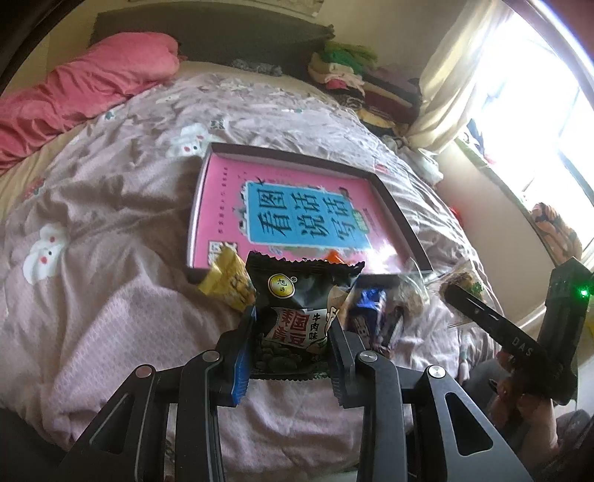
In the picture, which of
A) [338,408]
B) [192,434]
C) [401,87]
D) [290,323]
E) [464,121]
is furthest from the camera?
[401,87]

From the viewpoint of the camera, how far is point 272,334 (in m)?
0.09

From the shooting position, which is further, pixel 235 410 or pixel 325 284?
pixel 235 410

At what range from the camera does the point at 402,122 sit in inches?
61.15

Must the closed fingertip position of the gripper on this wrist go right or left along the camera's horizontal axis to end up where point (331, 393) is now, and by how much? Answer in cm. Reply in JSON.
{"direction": "right", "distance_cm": 3.5}

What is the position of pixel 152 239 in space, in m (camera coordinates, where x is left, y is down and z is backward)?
(0.147, -0.015, -0.208)

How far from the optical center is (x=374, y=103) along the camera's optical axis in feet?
4.81

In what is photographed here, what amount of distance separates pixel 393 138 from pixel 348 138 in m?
1.15

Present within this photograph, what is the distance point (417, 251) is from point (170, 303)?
0.32 m

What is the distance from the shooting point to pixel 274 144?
430mm

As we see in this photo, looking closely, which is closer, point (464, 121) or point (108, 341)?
point (108, 341)

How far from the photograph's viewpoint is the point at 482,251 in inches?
49.17

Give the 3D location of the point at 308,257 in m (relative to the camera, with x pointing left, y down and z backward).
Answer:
(-0.018, 0.004, -0.260)

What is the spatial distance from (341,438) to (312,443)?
0.03 metres

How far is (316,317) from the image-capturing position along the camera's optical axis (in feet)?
0.29

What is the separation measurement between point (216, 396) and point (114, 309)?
0.12m

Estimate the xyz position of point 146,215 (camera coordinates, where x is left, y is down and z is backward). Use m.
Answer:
(0.164, -0.043, -0.218)

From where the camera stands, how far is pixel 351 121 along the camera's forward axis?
0.85 meters

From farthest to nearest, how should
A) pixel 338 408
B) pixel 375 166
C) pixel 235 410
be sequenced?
1. pixel 375 166
2. pixel 338 408
3. pixel 235 410

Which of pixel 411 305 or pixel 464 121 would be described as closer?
pixel 411 305

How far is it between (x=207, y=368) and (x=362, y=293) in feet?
0.57

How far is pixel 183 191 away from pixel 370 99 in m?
1.82

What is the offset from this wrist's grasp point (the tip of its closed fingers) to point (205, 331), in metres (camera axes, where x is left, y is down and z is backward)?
(0.067, 0.026, -0.031)

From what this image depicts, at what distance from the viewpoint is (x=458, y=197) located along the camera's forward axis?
1.43 meters

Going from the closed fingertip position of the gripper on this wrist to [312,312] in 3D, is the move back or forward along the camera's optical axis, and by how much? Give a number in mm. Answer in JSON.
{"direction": "back", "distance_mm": 43}

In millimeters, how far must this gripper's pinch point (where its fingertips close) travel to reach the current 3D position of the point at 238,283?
59

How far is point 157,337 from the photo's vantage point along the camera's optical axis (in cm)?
14.3
